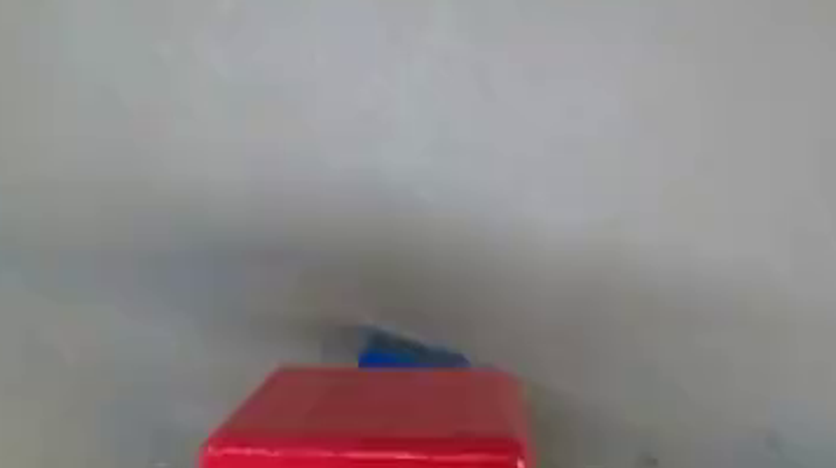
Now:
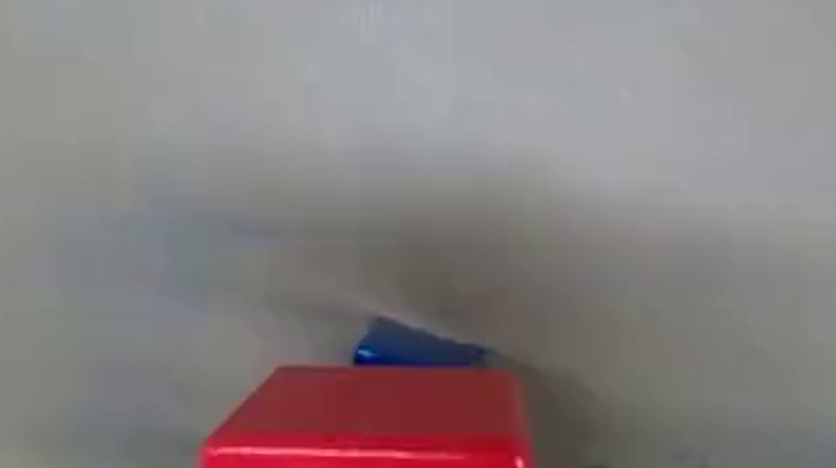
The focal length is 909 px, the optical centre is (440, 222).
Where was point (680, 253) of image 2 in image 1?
[635, 276]
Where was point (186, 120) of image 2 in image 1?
[208, 156]
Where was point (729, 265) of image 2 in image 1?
[676, 287]
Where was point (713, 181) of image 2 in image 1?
[663, 215]
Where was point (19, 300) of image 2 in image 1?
[55, 313]
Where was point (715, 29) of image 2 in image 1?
[665, 86]
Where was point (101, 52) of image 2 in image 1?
[135, 95]
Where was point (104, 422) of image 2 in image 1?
[128, 421]
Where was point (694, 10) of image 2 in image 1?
[647, 70]
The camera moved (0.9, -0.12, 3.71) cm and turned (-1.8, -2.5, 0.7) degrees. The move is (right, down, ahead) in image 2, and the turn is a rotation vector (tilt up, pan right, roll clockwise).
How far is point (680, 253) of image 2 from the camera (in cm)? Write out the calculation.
In image 1: (635, 276)
Lens distortion: small
Without the rotation = (635, 276) rotated by (1.8, 2.5, -0.7) degrees = (677, 245)
Parallax in y = 245 - 253 = -8 px, too small to triangulate
Depth ~ 23.5 cm
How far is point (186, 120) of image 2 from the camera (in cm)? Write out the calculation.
In image 1: (208, 156)
Lens distortion: small
Without the rotation = (208, 156) rotated by (1.8, 2.5, -0.7) degrees = (248, 131)
Parallax in x = 248 - 186 = 62 px
Pixels from centre = 248 - 440 = -192 px
Depth = (focal length * move right - pixels from centre * move ahead) / parallax = (909 * 0.9 - (-192) * 3.71) / 62 = (818.1 - (-712.32)) / 62 = 1530.42 / 62 = 24.7 cm
